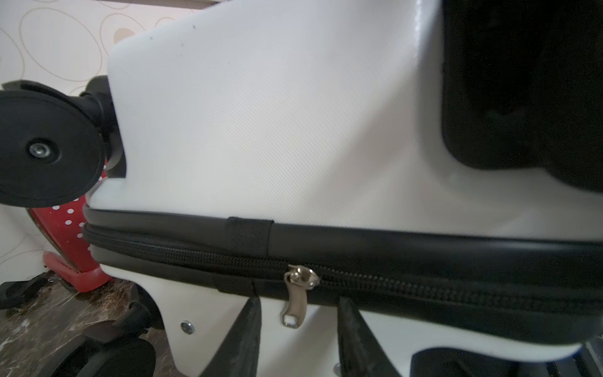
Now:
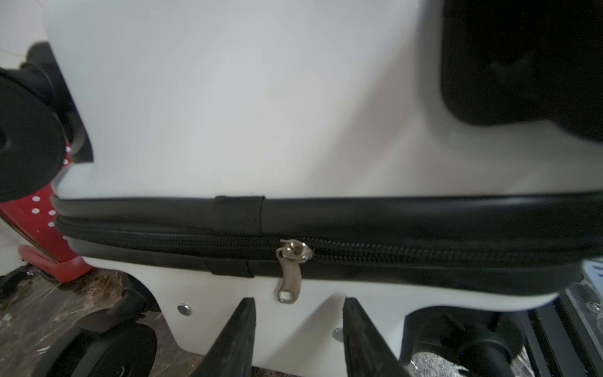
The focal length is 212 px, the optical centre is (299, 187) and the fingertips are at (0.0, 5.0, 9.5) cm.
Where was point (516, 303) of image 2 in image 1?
[531, 352]
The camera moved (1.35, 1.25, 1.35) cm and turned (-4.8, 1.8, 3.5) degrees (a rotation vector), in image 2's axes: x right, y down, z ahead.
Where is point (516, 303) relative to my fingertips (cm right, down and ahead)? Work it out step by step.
Match in image 1: (531, 352)
Lens distortion: small, but non-square pixels can throw off triangulation
Depth ~ 8.0 cm
Right of the camera ~ 8.3 cm
Down from the camera ~ 4.1 cm
From the fingertips = (right, down, depth) - fingertips = (8.3, 4.1, 8.0) - (0.0, 5.0, 9.5) = (8.3, -0.9, -1.5) cm
Between the fingers? no
